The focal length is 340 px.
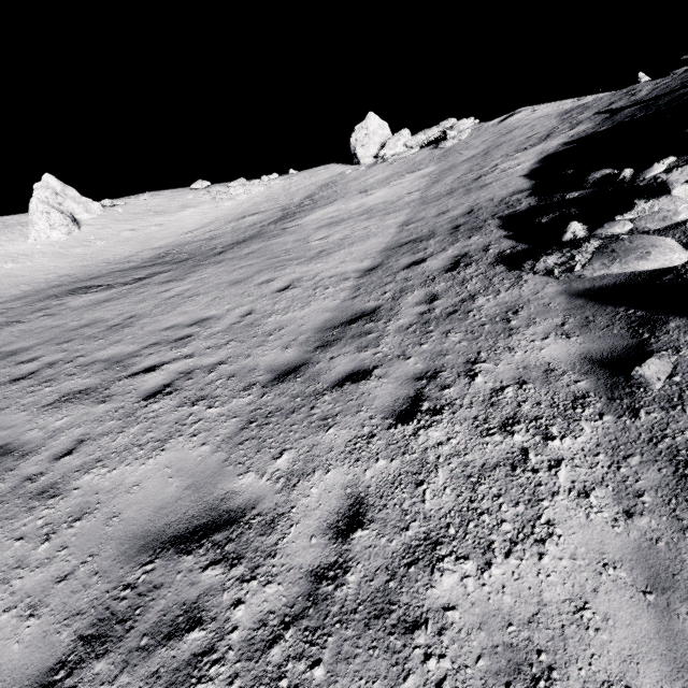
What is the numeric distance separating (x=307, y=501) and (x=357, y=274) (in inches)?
243

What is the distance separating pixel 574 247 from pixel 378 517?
5.24 metres

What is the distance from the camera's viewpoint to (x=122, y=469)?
4082mm

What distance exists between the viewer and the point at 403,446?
11.1ft

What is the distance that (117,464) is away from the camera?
4.16m

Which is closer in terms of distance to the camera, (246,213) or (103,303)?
(103,303)

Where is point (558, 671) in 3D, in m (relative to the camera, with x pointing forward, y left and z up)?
(1.89, -1.18, -1.80)

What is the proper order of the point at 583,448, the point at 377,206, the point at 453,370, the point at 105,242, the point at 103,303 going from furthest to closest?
the point at 105,242 → the point at 377,206 → the point at 103,303 → the point at 453,370 → the point at 583,448

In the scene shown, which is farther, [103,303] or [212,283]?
[103,303]

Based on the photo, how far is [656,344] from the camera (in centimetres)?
357

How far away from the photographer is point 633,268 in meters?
4.67

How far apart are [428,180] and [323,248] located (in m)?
7.54

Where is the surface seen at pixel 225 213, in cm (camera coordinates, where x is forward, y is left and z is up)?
(2473, 854, 939)

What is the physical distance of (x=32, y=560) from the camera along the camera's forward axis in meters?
3.19

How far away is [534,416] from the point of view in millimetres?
3320

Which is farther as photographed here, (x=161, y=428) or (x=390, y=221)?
(x=390, y=221)

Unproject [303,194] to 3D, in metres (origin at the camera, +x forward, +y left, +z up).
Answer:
(23.50, 2.75, 10.24)

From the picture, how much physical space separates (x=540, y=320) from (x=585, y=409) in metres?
1.63

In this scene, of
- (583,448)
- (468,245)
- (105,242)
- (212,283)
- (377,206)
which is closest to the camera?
(583,448)

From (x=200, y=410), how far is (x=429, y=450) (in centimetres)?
324

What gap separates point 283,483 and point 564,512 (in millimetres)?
2371

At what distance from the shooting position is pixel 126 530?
10.8 feet

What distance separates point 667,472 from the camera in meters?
2.57
